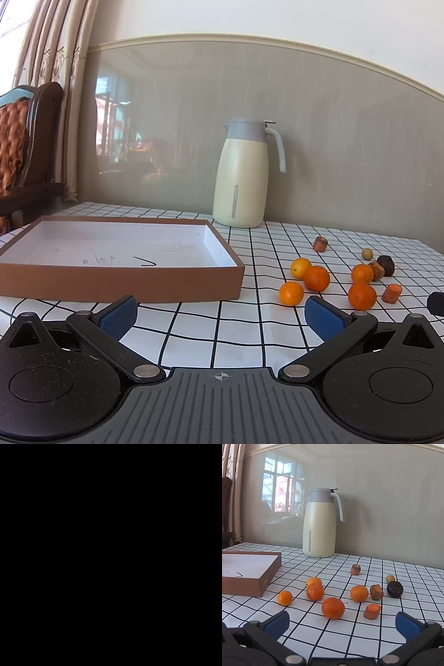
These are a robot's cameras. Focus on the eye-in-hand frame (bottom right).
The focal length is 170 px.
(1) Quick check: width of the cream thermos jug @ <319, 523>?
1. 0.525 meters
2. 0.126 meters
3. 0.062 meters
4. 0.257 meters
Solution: 2. 0.126 meters
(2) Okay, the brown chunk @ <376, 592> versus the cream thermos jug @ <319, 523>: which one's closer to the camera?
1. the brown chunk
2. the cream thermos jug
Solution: 1. the brown chunk
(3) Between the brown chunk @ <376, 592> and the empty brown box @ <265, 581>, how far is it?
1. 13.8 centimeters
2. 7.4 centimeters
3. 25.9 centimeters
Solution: 3. 25.9 centimeters
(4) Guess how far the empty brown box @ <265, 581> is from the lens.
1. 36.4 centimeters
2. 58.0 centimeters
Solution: 1. 36.4 centimeters
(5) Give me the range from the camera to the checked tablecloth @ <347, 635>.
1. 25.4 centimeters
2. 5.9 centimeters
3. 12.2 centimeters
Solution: 1. 25.4 centimeters
